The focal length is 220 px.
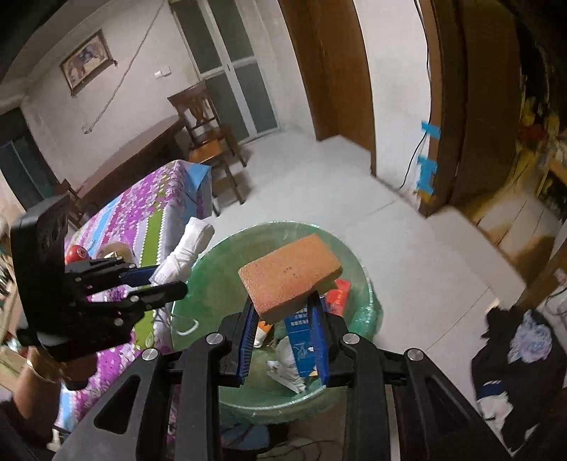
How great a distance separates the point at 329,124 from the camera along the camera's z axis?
1911 mm

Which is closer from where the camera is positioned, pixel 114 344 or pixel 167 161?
pixel 114 344

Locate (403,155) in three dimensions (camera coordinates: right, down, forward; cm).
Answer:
(69.3, -49.5, 104.8)

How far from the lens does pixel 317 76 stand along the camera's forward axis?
5.009 feet

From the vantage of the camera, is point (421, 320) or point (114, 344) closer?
point (114, 344)

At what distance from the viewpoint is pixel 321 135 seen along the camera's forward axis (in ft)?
6.536

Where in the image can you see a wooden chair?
(208, 138)

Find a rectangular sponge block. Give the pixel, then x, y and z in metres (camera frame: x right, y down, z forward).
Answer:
(289, 273), at (0.003, 0.015, 0.105)

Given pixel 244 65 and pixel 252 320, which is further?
pixel 244 65

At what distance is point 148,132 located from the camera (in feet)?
4.951

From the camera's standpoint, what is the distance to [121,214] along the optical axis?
496 mm

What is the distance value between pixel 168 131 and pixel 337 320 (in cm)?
155.1

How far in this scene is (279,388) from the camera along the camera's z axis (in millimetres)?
251

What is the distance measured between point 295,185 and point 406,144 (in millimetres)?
873

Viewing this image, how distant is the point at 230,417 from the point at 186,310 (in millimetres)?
154

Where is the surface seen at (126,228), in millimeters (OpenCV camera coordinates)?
(-376, -30, 425)

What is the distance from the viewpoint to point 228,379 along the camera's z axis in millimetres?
62

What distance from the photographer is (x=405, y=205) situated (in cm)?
121.2

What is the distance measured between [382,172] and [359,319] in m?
1.396
